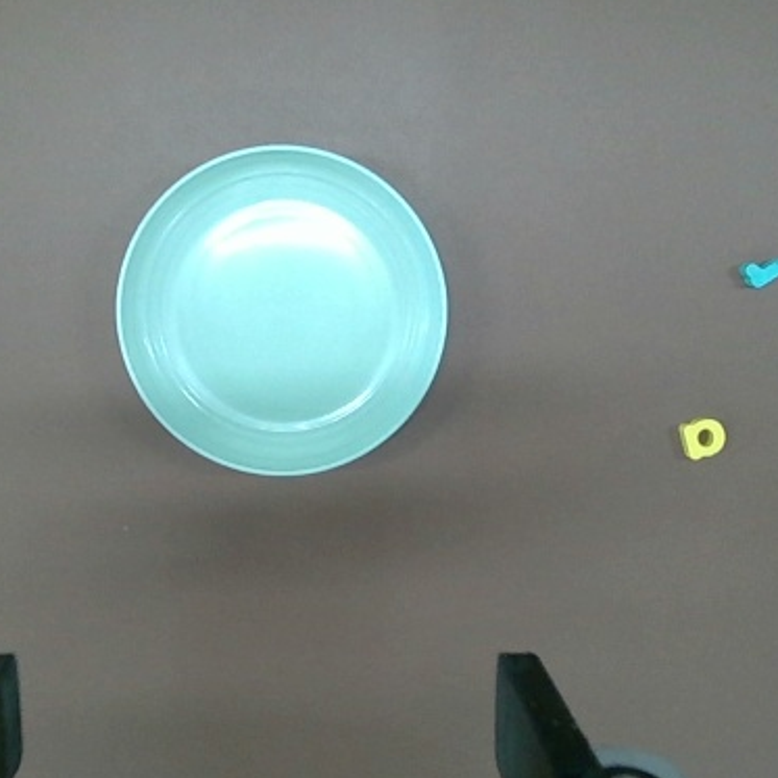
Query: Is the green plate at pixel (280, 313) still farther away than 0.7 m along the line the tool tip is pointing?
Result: No.
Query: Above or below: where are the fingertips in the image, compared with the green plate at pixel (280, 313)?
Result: Below.
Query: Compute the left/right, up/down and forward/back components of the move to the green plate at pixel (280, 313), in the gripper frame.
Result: 0.009 m left, 0.065 m up and 0.344 m forward.
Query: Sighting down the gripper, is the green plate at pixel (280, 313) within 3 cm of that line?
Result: No.
